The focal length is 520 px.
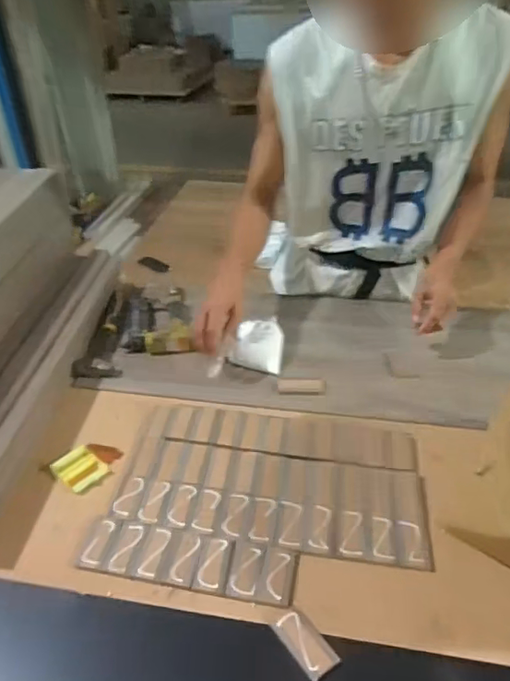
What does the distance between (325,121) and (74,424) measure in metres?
0.693

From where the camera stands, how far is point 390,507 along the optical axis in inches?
28.81

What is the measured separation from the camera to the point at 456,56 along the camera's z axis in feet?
2.896

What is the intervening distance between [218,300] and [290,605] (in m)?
0.497

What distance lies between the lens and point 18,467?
0.763m

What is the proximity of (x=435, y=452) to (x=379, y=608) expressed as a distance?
10.91 inches

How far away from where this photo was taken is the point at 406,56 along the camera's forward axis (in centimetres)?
87.9

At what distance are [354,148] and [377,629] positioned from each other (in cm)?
77.2

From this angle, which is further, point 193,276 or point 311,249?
point 193,276

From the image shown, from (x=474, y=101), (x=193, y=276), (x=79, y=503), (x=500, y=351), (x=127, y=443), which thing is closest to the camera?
(x=79, y=503)

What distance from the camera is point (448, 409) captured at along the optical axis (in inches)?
35.36

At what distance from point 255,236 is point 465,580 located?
69.1cm

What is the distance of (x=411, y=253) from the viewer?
3.479 ft

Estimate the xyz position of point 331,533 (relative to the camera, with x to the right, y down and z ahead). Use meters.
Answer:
(0.104, 0.263, 0.696)

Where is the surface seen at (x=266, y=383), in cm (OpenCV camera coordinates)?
(2.0, 7.9, 95.1)

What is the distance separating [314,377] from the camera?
958mm

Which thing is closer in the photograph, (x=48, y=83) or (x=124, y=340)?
(x=124, y=340)

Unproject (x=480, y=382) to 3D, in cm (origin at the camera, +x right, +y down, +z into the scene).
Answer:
(39.9, 7.6, 94.6)

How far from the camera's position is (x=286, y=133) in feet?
3.174

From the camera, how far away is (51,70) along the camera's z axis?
224.8cm

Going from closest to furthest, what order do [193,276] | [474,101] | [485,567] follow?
[485,567], [474,101], [193,276]

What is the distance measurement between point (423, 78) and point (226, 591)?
0.827 meters

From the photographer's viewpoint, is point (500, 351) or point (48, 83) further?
point (48, 83)
